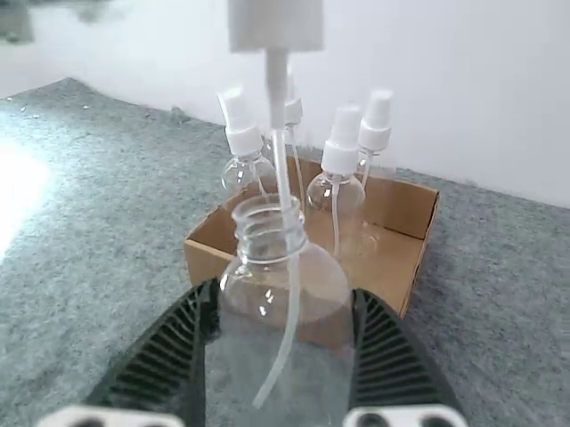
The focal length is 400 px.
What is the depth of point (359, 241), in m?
0.39
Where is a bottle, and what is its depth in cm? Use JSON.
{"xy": [246, 298], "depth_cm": 12.0}
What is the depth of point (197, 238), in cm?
31.7
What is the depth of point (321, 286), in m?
0.12
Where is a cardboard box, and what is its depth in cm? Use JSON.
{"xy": [401, 208], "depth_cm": 38.6}
